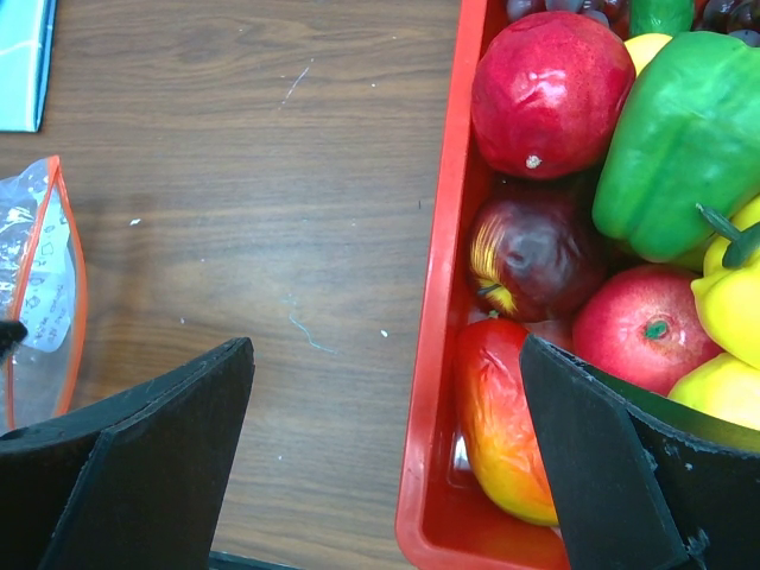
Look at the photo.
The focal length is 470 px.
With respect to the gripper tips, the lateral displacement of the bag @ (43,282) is 26.8 centimeters to the left.
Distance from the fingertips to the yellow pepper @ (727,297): 12.1 centimeters.
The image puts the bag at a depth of 35.9 centimeters.
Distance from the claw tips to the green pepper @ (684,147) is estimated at 13.6 centimeters.
